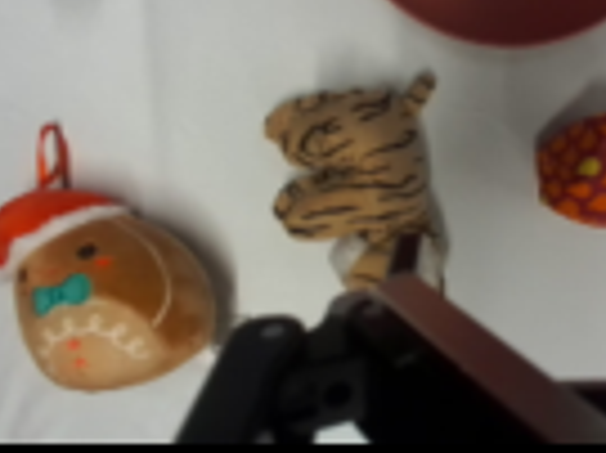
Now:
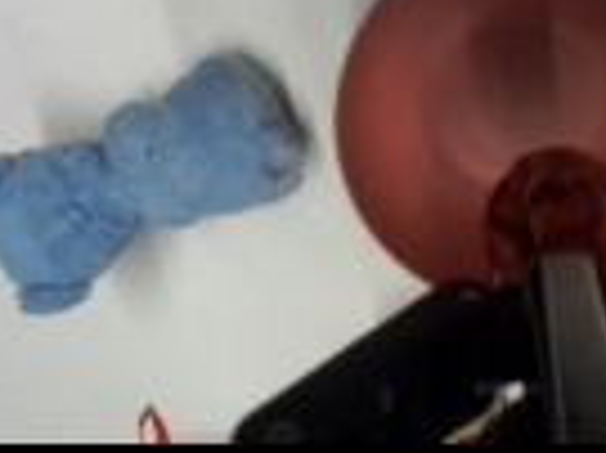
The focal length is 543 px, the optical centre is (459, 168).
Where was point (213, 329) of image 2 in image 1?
[141, 50]
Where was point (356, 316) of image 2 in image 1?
[296, 68]
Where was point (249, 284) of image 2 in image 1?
[190, 7]
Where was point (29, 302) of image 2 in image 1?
out of view
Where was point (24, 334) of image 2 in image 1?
out of view
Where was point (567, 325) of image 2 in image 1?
on the gripper
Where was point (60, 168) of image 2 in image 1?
out of view
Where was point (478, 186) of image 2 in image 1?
out of view
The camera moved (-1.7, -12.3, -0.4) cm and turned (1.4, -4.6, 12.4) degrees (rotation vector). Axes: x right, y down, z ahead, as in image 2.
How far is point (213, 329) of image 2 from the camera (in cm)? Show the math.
In image 1: (141, 50)
Lens distortion: small
With the camera's turn undone = (141, 50) rotated by (-1.4, 4.6, -12.4) degrees = (182, 132)
Disparity in y = 132 - 329 = -197 px
Pixels from centre = 132 - 168 = -36 px
Depth = (focal length * move down - pixels from centre * move ahead) / disparity = (543 * (-12.3) - (-36) * (-0.4)) / (-197) = (-6678.9 - 14.4) / (-197) = -6693.3 / (-197) = 34.0 cm
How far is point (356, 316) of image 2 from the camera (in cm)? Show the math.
In image 1: (296, 68)
Lens distortion: small
With the camera's turn undone = (296, 68) rotated by (-1.4, 4.6, -12.4) degrees = (327, 115)
Disparity in y = 115 - 316 = -201 px
Pixels from centre = 115 - 168 = -53 px
Depth = (focal length * move down - pixels from centre * move ahead) / disparity = (543 * (-12.3) - (-53) * (-0.4)) / (-201) = (-6678.9 - 21.2) / (-201) = -6700.1 / (-201) = 33.3 cm
